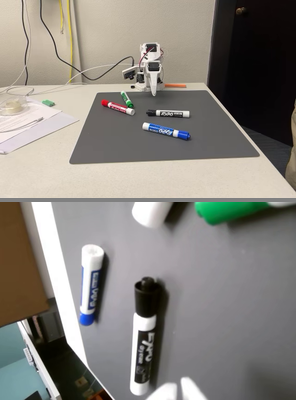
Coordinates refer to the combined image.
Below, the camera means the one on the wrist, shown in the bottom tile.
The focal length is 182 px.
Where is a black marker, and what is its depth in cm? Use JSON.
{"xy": [145, 338], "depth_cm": 13.9}
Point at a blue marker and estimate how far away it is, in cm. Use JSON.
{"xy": [91, 285], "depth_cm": 19.3}
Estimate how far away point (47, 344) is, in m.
2.452
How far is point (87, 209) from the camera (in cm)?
16.8
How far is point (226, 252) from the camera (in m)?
0.084
